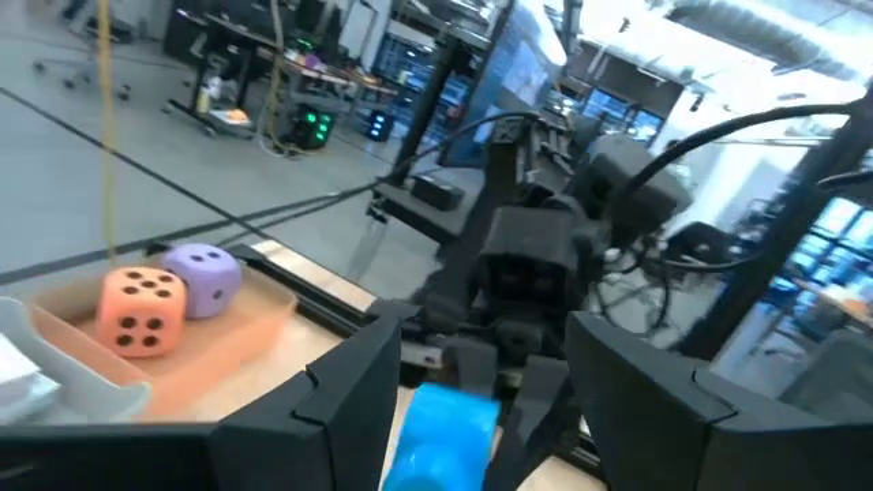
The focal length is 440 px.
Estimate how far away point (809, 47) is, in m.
3.325
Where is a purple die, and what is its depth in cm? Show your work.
Pixel: (198, 263)
Edges: (190, 244), (222, 310)
Span in the image = √((222 - 190)² + (310 - 244)²) = 73 px
Actual span ≈ 10.5 cm
Distance from the camera = focal length · actual span / span in the image = 440 · 10.5 / 73 = 63.3 cm
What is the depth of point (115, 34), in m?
4.138
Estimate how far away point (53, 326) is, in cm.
43.9
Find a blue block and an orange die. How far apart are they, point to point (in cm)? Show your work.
Blue block: at (450, 424), depth ≈ 16.3 cm
Orange die: at (141, 315), depth ≈ 49.5 cm
Offset across the image ≈ 34.2 cm
Depth offset = 49.5 - 16.3 = 33.2 cm
Straight-line distance = √(offset across the image² + depth offset²) = √(34.2² + 33.2²) = 47.7 cm
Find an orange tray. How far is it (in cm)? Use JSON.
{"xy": [228, 345], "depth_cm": 51.6}
